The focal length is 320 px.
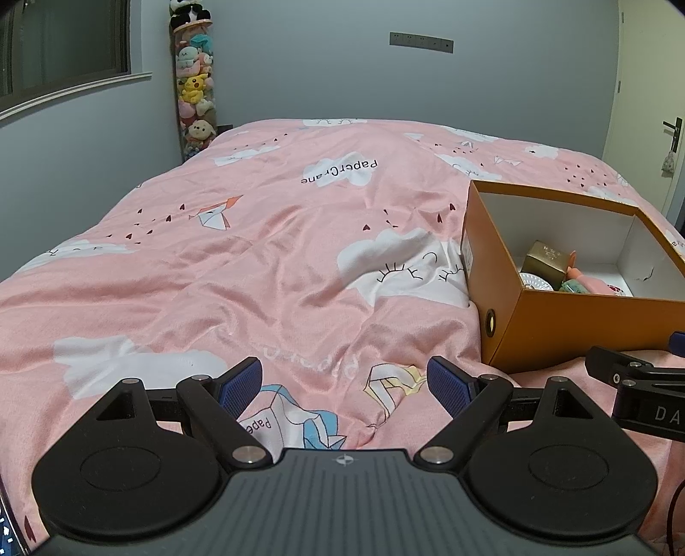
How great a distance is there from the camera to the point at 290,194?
0.600 meters

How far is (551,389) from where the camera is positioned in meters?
0.078

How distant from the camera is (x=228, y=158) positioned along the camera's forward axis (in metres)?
0.760

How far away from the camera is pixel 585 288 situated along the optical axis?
12.06 inches

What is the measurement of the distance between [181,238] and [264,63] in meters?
1.884

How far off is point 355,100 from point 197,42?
1144mm

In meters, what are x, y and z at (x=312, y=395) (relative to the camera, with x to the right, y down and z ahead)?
(-0.028, 0.096, 0.271)

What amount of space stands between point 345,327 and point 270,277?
116mm

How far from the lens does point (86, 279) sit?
10.52 inches

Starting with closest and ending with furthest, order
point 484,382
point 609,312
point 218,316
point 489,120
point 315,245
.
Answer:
point 484,382, point 609,312, point 218,316, point 315,245, point 489,120

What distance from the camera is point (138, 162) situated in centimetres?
146.3

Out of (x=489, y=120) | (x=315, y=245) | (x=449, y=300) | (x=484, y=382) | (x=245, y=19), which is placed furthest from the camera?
(x=489, y=120)

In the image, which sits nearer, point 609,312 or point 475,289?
point 609,312

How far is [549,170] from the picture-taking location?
0.881 m

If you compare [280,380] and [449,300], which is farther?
[449,300]

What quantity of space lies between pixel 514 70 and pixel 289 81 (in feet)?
5.109

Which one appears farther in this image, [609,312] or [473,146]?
[473,146]

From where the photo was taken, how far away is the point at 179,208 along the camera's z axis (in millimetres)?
562

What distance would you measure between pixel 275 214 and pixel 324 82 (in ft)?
5.873

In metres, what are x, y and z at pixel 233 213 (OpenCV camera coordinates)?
(-0.192, -0.128, 0.523)

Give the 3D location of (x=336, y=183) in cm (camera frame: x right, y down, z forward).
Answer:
(-1.6, -21.1, 63.2)

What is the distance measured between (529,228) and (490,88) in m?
1.982

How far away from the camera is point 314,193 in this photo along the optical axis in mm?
605
